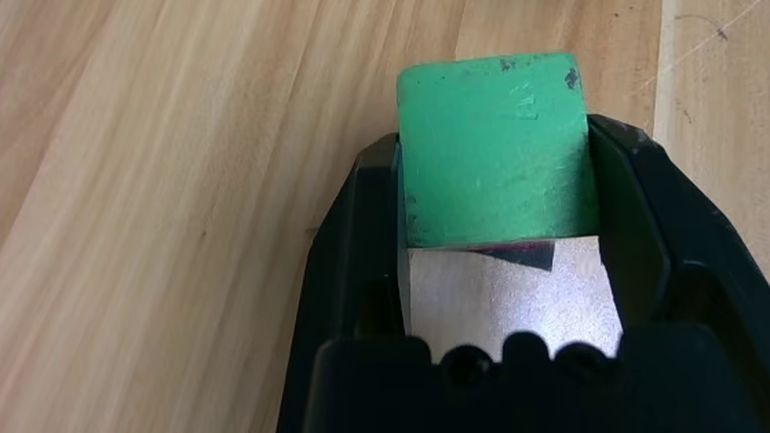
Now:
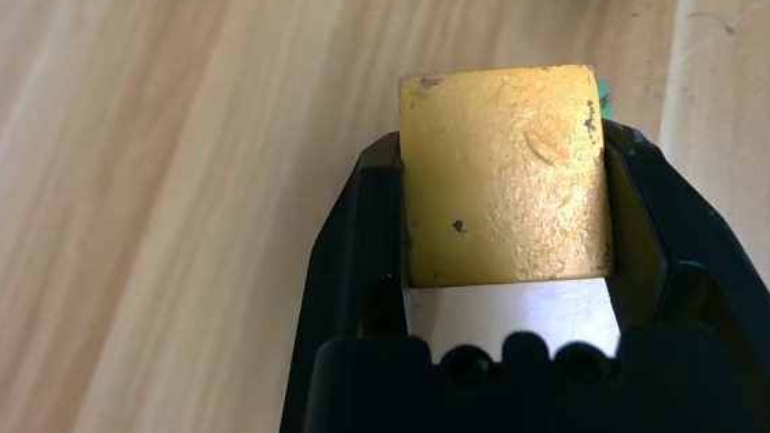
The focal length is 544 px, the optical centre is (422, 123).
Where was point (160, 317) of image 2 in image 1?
out of view
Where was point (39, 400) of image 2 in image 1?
out of view
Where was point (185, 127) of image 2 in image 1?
[52, 150]
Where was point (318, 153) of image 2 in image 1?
[231, 183]
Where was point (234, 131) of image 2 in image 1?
[120, 155]
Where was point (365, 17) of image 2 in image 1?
[295, 13]
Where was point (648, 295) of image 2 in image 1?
on the gripper
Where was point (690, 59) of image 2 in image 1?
[681, 67]
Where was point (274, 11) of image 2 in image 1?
[179, 5]
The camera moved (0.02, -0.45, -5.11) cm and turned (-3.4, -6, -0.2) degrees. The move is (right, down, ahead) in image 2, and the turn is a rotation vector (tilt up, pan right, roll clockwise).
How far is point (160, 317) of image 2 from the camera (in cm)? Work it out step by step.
In image 1: out of view, so can't triangulate
Depth: about 24.2 cm
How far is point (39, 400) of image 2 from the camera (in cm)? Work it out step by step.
In image 1: out of view, so can't triangulate
Depth: about 23.6 cm
